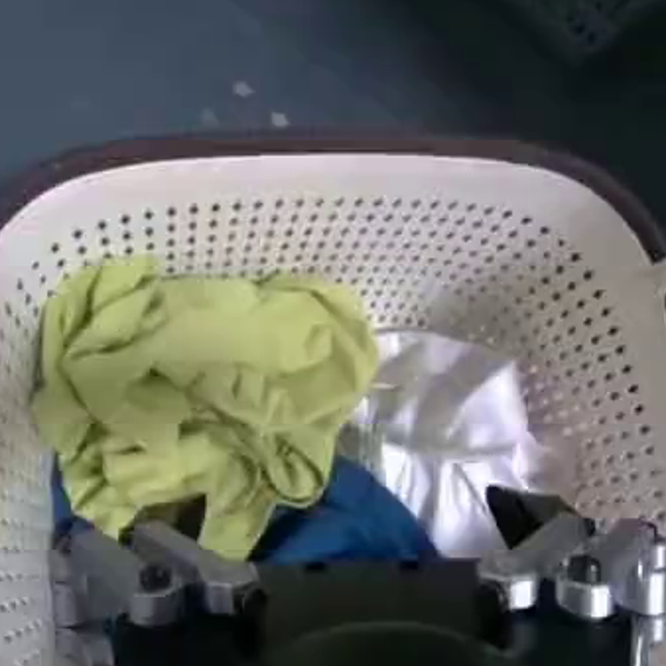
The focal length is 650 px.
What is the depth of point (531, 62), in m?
0.775
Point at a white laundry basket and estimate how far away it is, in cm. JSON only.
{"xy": [286, 172], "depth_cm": 35.3}
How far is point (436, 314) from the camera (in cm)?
51.2
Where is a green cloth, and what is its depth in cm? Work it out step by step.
Pixel: (205, 389)
Endpoints: (36, 386), (341, 426)
Apparent size = √((341 − 36)² + (426 − 386)²) = 308 px
Actual size ≈ 19.3 cm
Depth = focal length × actual size / apparent size = 650 × 19.3 / 308 = 40.7 cm
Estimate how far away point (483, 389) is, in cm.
45.3
